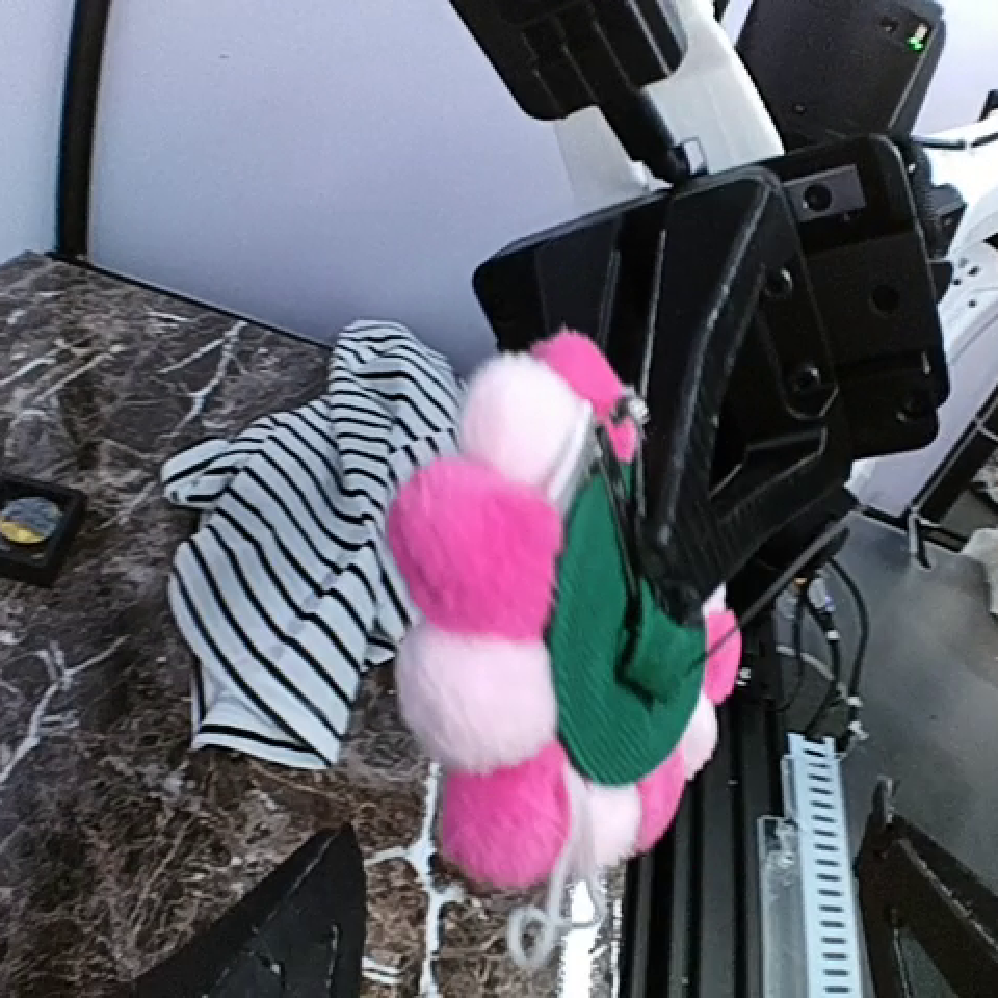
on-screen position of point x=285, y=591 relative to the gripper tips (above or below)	above
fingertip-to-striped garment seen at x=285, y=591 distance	35.6 centimetres
